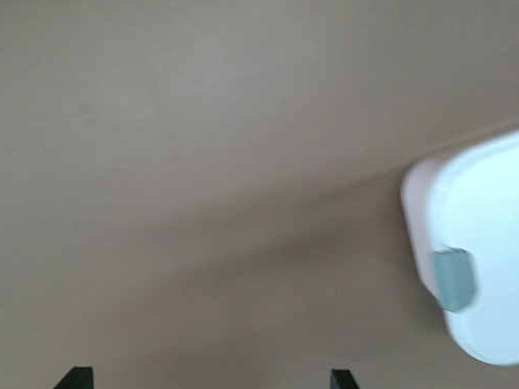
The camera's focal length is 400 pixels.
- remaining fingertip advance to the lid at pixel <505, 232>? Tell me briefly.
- 23.6 cm along the approach axis.
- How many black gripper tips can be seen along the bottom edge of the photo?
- Two black gripper tips can be seen.
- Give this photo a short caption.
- White container with a grey-blue clip
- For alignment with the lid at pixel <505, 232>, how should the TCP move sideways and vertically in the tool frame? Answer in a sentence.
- Move 27.5 cm right and 3.5 cm up to align with the lid at pixel <505, 232>.
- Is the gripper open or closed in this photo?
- The gripper is open.
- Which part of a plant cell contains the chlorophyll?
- The chloroplasts
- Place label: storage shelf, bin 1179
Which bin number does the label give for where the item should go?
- The label gives bin 1179.
